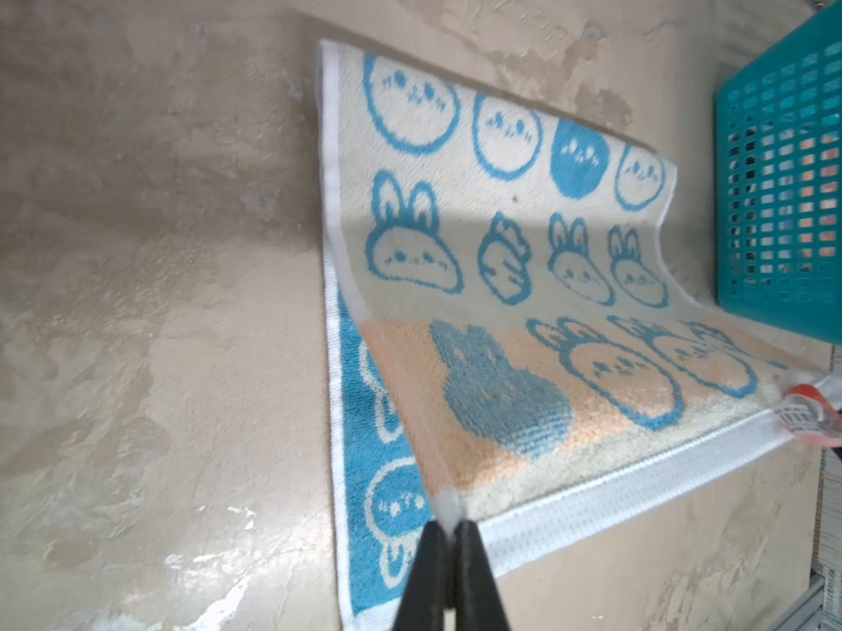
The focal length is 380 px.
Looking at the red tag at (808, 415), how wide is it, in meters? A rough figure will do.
I'd estimate 0.02 meters.
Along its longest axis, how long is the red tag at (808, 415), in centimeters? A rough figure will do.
Somewhere around 3 centimeters.
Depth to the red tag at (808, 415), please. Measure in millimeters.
Somewhere near 165 millimeters.
